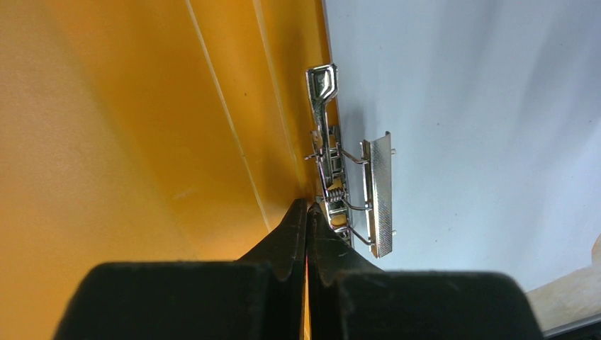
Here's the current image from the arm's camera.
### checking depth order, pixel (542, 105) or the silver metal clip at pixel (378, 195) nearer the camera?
I'd say the silver metal clip at pixel (378, 195).

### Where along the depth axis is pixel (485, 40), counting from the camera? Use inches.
That's 5.1 in.

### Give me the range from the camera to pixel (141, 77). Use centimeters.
Close to 10.1 cm.

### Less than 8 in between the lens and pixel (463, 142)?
Yes

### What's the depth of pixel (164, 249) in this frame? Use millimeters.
It's roughly 137 mm from the lens.

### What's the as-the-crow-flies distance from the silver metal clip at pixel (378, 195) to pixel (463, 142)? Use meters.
I'd say 0.060 m.

